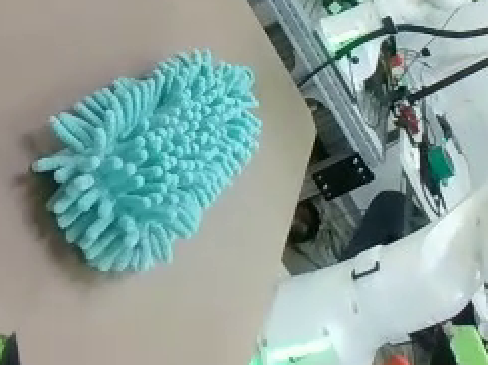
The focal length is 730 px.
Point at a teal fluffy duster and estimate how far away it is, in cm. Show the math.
Pixel: (159, 143)
Opposite edges: (116, 83), (197, 218)
Size in the image = √((197 − 116)² + (218 − 83)²) = 157 px
Real size ≈ 10.5 cm
Depth = focal length × real size / size in the image = 730 × 10.5 / 157 = 48.8 cm
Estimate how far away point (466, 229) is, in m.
0.783
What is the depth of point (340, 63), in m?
1.876
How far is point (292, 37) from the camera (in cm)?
182.8
